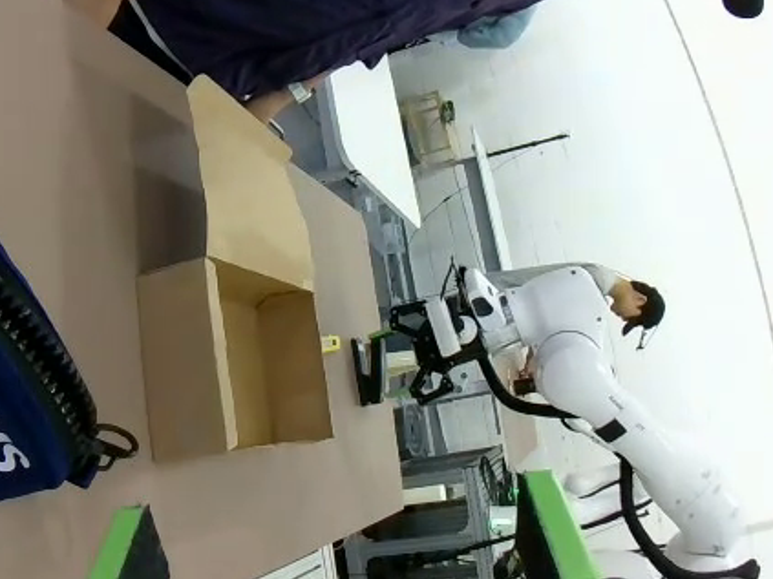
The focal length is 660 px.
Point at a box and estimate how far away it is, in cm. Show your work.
Pixel: (245, 276)
Edges: (199, 79), (243, 445)
Span in the image = sqrt((243 - 199)^2 + (445 - 79)^2) = 369 px
True span ≈ 41.0 cm
Distance = focal length * true span / span in the image = 660 * 41.0 / 369 = 73.3 cm
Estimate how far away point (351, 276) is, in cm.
118.8
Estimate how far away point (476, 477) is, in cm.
260.8
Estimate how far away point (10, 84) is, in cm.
50.1
